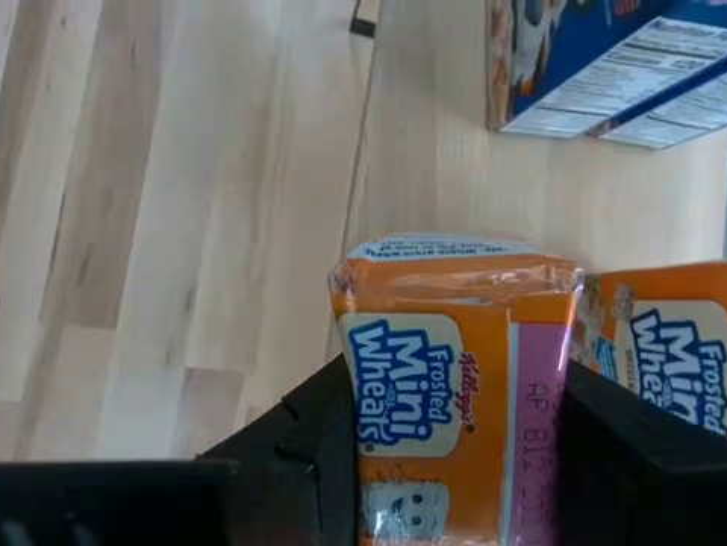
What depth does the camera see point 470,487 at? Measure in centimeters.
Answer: 7.5 cm
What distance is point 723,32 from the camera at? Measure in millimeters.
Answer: 127 mm
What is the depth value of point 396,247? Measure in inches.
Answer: 3.4 in
